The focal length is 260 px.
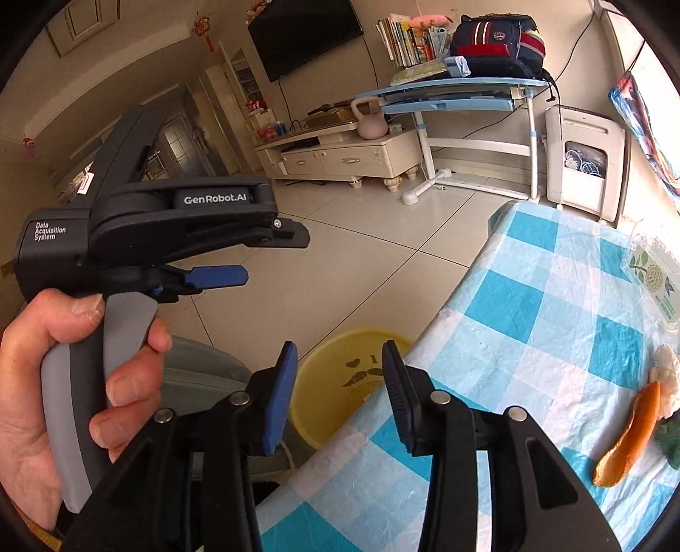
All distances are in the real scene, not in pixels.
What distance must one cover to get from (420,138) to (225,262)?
129.2cm

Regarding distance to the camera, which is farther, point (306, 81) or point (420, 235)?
point (306, 81)

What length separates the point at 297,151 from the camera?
1.776m

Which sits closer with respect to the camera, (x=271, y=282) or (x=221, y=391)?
(x=221, y=391)

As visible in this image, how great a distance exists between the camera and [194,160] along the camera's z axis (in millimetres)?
4190

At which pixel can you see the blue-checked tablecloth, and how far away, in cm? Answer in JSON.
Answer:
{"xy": [544, 322], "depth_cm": 15.0}

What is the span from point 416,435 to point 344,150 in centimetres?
158.4

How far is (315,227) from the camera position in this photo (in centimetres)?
135.4

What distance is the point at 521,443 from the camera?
51 mm

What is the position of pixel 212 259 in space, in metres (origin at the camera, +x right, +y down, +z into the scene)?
(-0.820, -0.162, 1.533)

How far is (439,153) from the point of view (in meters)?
1.372

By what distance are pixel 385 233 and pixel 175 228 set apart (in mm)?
1061

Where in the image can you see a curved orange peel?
[629,437]

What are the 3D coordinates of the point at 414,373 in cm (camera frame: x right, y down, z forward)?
(2.8, 3.4, 9.4)

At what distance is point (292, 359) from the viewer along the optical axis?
108 mm

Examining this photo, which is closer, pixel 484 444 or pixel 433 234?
pixel 484 444

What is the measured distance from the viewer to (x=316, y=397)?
0.437m

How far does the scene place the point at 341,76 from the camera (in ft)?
4.603

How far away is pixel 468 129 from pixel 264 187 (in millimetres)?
1454
